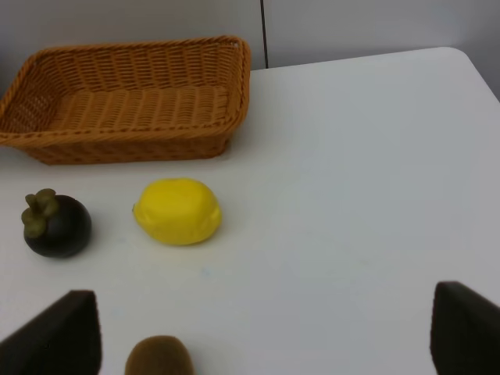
Query: If a gripper meant to grasp the rightmost of the brown kiwi or the mangosteen in the image slipped onto the other one, which did it end up grasping?
(1) the brown kiwi
(2) the mangosteen
Result: 2
Query: From the viewpoint of someone looking back toward the camera, is the mangosteen right of the lemon?
(1) no
(2) yes
Result: 2
Query: Suppose the picture is drawn on a screen starting at its bottom row. Which shows up first, the brown kiwi or the lemon?
(1) the brown kiwi
(2) the lemon
Result: 1
Query: Starting from the middle of the photo, should the arm slide right or left to avoid the brown kiwi?
(1) right
(2) left
Result: 1
